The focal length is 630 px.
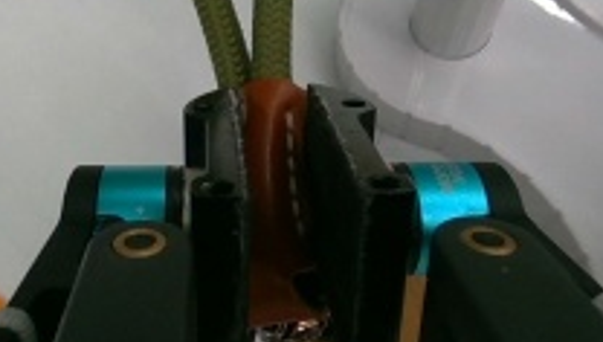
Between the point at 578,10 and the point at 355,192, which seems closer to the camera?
the point at 355,192

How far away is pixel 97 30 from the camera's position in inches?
7.46

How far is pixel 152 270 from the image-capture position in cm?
6.5

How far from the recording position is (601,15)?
0.178 m

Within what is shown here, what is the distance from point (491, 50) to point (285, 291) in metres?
0.102

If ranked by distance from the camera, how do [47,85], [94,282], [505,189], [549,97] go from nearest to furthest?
[94,282] → [505,189] → [549,97] → [47,85]

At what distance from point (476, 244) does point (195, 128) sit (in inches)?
1.67

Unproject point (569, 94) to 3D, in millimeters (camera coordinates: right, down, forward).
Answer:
(64, -19, 161)

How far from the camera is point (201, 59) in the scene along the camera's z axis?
18.5cm

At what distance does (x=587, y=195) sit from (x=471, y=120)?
0.030 m

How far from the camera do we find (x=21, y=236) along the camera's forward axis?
0.561ft

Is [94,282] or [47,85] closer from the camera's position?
[94,282]

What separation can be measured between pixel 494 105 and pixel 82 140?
112 mm

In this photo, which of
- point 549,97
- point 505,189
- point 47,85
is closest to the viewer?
point 505,189

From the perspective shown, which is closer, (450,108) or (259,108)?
(259,108)

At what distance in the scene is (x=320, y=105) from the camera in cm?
9.4

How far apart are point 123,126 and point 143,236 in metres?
0.115

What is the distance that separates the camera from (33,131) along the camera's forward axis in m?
0.180

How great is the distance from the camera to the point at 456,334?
0.069 metres

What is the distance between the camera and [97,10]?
192 mm

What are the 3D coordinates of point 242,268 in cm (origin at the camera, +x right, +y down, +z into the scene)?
(-0.7, 1.2, 7.8)

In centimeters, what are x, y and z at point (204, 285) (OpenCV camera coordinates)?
(-1.2, 1.4, 7.8)
